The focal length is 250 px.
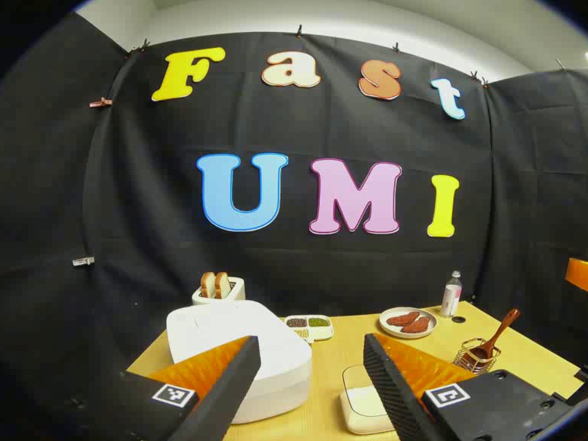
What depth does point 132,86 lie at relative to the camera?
2.471 feet

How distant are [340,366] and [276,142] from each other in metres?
0.861

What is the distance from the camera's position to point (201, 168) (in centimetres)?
85.2

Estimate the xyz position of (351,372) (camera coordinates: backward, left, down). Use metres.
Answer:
(-0.486, -0.141, 0.435)

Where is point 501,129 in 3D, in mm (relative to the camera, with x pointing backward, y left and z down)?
(-804, -1040, -549)

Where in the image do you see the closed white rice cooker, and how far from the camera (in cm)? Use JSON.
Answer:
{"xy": [273, 363], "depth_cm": 31.1}

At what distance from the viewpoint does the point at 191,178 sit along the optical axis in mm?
857

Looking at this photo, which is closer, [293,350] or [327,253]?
[293,350]

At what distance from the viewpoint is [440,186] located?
869mm

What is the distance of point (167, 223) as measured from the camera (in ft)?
2.737

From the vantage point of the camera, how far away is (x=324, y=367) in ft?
1.691

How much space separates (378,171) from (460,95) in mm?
698

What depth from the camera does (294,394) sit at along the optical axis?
0.311 metres

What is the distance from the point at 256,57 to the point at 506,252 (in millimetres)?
1544

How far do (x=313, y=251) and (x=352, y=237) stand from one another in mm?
159

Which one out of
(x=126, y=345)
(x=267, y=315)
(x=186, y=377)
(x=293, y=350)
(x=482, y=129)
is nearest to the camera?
(x=186, y=377)

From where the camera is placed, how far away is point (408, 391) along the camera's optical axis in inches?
2.71
